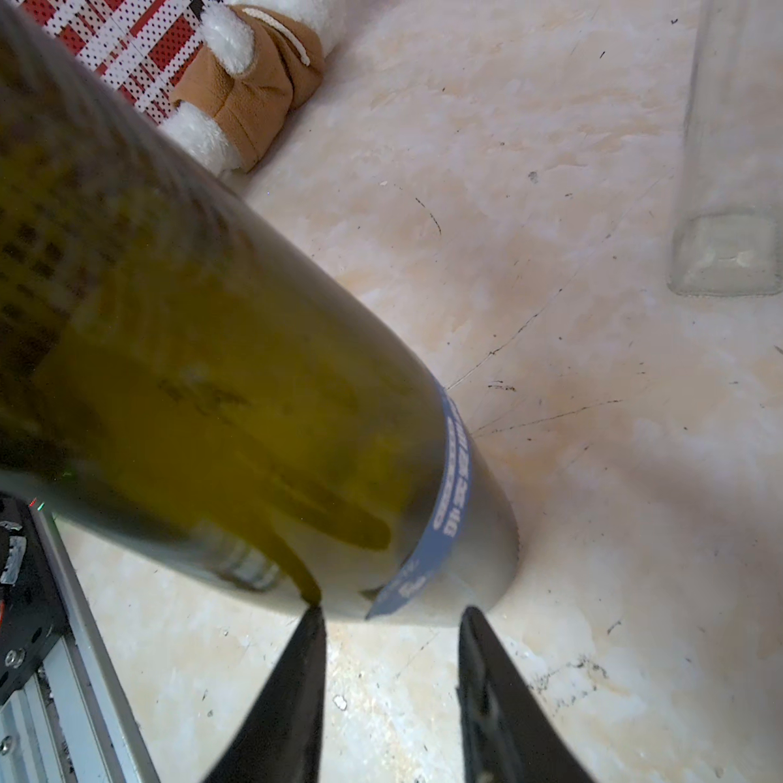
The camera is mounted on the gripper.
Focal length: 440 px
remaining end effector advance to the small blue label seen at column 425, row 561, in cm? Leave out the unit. 1.8
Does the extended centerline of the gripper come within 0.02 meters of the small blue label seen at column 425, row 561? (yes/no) yes
